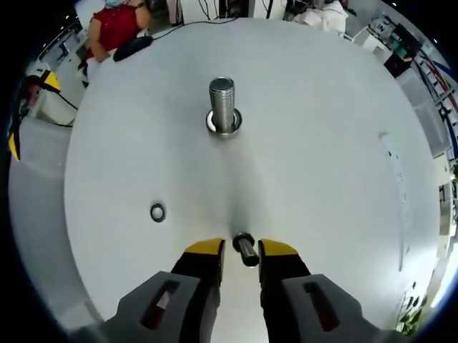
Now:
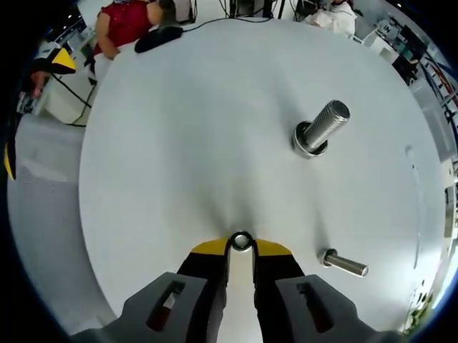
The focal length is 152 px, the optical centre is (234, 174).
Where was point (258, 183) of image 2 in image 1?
[176, 164]
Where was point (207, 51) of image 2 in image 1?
[165, 57]
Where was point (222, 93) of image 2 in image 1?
[163, 94]
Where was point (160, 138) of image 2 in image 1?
[117, 133]
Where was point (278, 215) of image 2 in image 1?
[190, 192]
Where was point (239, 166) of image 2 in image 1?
[163, 151]
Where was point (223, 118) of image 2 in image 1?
[159, 113]
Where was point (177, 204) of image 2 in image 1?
[121, 182]
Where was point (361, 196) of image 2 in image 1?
[299, 180]
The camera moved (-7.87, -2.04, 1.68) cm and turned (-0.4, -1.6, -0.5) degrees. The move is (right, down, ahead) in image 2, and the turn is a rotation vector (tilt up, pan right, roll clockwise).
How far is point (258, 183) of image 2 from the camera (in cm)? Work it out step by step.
Same point in image 1: (176, 164)
Lens distortion: small
With the camera's turn undone = (176, 164) rotated by (0.4, 1.6, 0.5) degrees = (181, 163)
Disparity in x = 181 - 258 = -77 px
Pixels from centre = 181 - 234 = -53 px
Depth = (focal length * move right - pixels from centre * move ahead) / disparity = (152 * (-7.87) - (-53) * 1.68) / (-77) = (-1196.24 - (-89.04)) / (-77) = -1107.2 / (-77) = 14.4 cm
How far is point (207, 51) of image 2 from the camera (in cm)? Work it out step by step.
Same point in image 1: (165, 57)
Lens distortion: too large to triangulate
Depth by eye ≈ 18.5 cm
